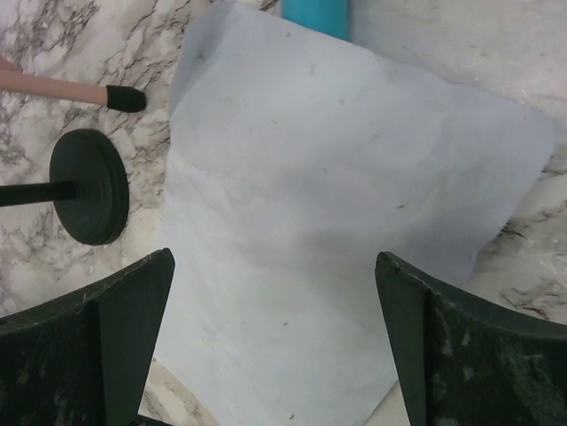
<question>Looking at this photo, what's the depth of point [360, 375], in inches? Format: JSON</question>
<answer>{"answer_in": 8.3}</answer>
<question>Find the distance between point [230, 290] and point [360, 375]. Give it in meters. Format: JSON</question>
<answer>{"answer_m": 0.104}</answer>
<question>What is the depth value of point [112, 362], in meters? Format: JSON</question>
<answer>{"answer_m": 0.099}</answer>
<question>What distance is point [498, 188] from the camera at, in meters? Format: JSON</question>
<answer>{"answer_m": 0.138}</answer>
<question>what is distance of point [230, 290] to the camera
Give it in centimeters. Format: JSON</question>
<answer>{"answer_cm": 25.2}</answer>
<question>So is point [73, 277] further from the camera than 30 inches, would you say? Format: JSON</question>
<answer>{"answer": false}</answer>
